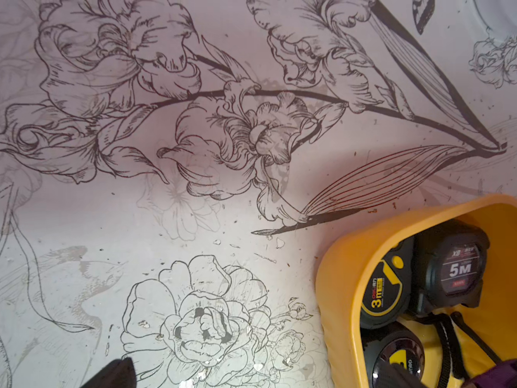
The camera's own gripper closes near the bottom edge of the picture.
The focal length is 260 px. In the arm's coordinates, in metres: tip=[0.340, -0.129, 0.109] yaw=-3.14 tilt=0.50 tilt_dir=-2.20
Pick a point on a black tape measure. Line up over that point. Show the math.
Black tape measure: at (389, 285)
Going straight down, the gripper lands at: (217, 293)
Offset right in the image ≈ 0.117 m
Offset up in the image ≈ 0.006 m
Image right, in the arm's axes = (cos(yaw), sin(yaw)) = (cos(-3.14), sin(-3.14)) = (-1.000, -0.002)
Image up, in the arm's axes = (-sin(yaw), cos(yaw)) = (0.002, -1.000)
Move = offset right × image right + offset up × image up = 0.117 × (-1.000, -0.002) + 0.006 × (0.002, -1.000) = (-0.117, -0.006) m
Goal = tip + move = (0.340, -0.129) + (-0.117, -0.006) = (0.223, -0.135) m
Length of the move = √((-0.117)² + (-0.006)²) = 0.117 m
Lined up to begin with (within 0.02 m)? 0.117 ≥ 0.02, so no
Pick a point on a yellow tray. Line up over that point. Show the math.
Yellow tray: at (508, 317)
Going straight down, the gripper lands at: (217, 293)
Offset right in the image ≈ 0.229 m
Offset up in the image ≈ -0.026 m
Image right, in the arm's axes = (cos(yaw), sin(yaw)) = (cos(-3.14), sin(-3.14)) = (-1.000, -0.002)
Image up, in the arm's axes = (-sin(yaw), cos(yaw)) = (0.002, -1.000)
Move = offset right × image right + offset up × image up = 0.229 × (-1.000, -0.002) + (-0.026) × (0.002, -1.000) = (-0.229, 0.026) m
Goal = tip + move = (0.340, -0.129) + (-0.229, 0.026) = (0.111, -0.103) m
Length of the move = √((-0.229)² + 0.026²) = 0.230 m
Lined up to begin with (within 0.02 m)? 0.230 ≥ 0.02, so no
